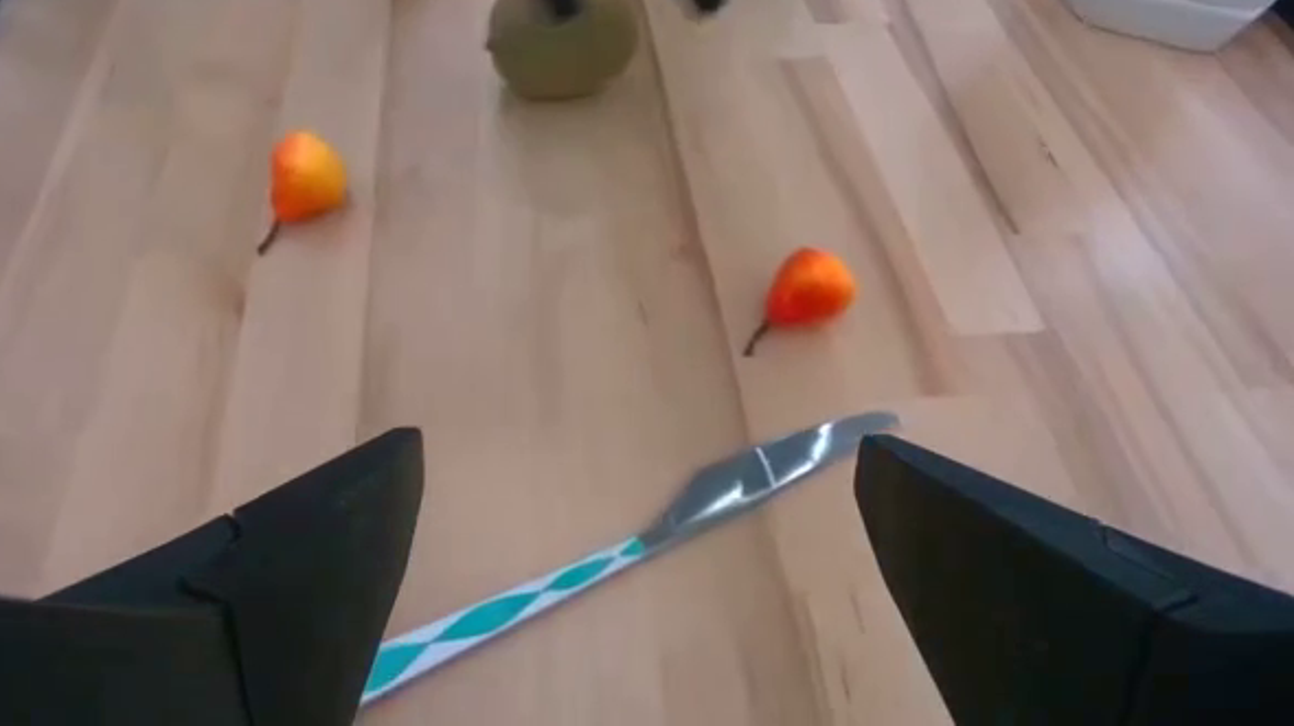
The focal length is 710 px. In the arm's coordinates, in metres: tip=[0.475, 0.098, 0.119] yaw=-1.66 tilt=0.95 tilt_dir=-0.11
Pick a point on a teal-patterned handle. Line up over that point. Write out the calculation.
Teal-patterned handle: at (424, 648)
Where the gripper would land: (605, 633)
Error right in the picture ≈ -0.053 m
Error up in the picture ≈ -0.007 m
Picture right, in the arm's axes = (cos(yaw), sin(yaw)) = (cos(-1.66), sin(-1.66)) = (-0.089, -0.996)
Picture up, in the arm's axes = (-sin(yaw), cos(yaw)) = (0.996, -0.089)
Move = error right × picture right + error up × picture up = -0.053 × (-0.089, -0.996) + (-0.007) × (0.996, -0.089) = (-0.002, 0.053) m
Goal = tip + move = (0.475, 0.098) + (-0.002, 0.053) = (0.473, 0.151) m
Length of the move = √((-0.002)² + 0.053²) = 0.053 m
Lined up before moving (within 0.02 m)? 0.053 ≥ 0.02, so no
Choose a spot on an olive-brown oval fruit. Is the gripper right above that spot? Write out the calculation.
Olive-brown oval fruit: at (560, 58)
Where the gripper would land: (605, 633)
Error right in the picture ≈ -0.021 m
Error up in the picture ≈ 0.241 m
Picture right, in the arm's axes = (cos(yaw), sin(yaw)) = (cos(-1.66), sin(-1.66)) = (-0.089, -0.996)
Picture up, in the arm's axes = (-sin(yaw), cos(yaw)) = (0.996, -0.089)
Move = error right × picture right + error up × picture up = -0.021 × (-0.089, -0.996) + 0.241 × (0.996, -0.089) = (0.242, -0.001) m
Goal = tip + move = (0.475, 0.098) + (0.242, -0.001) = (0.717, 0.097) m
Length of the move = √(0.242² + (-0.001)²) = 0.242 m
Lined up (within 0.02 m)? 0.242 ≥ 0.02, so no
